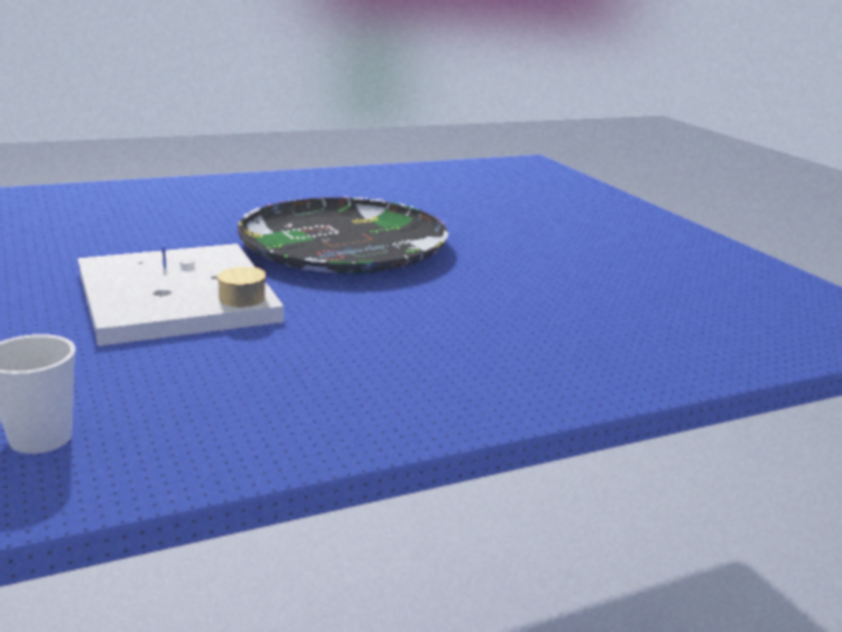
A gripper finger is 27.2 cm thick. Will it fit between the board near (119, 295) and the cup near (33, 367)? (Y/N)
N.
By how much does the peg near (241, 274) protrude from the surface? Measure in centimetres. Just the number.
2.7
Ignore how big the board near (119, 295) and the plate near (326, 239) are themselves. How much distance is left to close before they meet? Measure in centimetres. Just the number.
0.7
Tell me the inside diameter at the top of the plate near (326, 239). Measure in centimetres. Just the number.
26.7
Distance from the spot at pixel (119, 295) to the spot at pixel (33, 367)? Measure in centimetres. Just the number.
23.2
